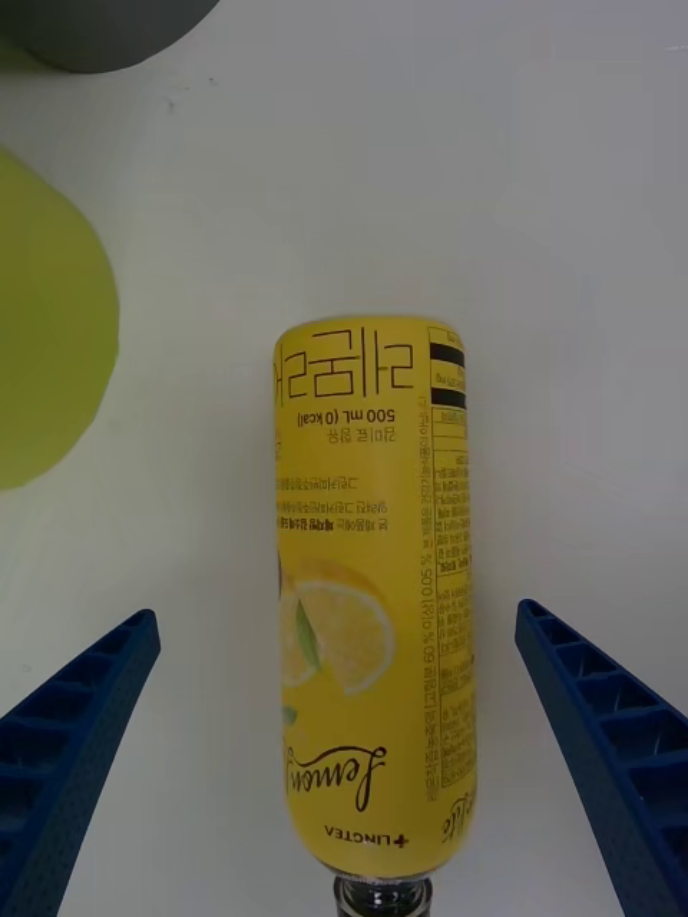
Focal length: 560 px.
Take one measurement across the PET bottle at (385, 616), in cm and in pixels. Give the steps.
Actual span ≈ 6.0 cm
Opposite edges: (280, 619), (472, 614)
Apparent span = √((472 − 280)² + (619 − 614)²) = 192 px
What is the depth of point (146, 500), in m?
0.248
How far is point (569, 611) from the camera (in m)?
0.204
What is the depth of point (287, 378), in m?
0.172
